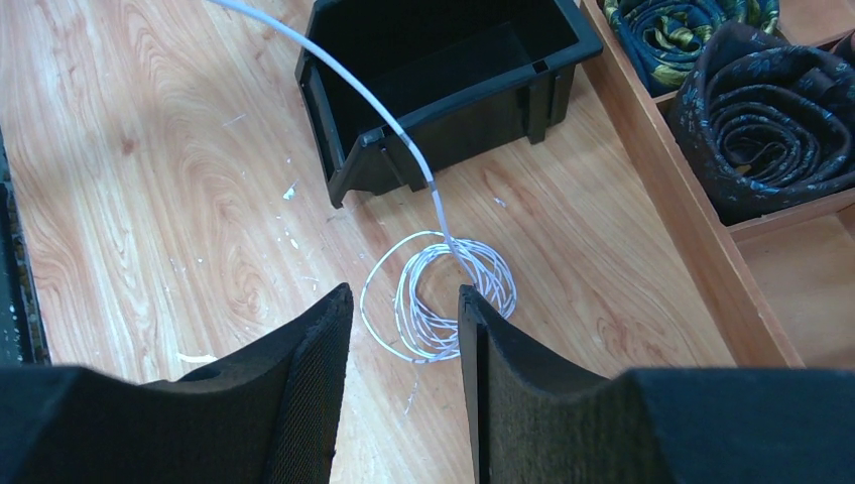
(1) Quick one: depth of the wooden tray near <770, 264> (centimeters)? Return JSON.
Solution: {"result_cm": 25.1}
(2) Which side of the fingers is the wooden tray near <770, 264> on, and how far over (centimeters)? Return JSON. Use signs: + is right.
Solution: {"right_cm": 20.8}
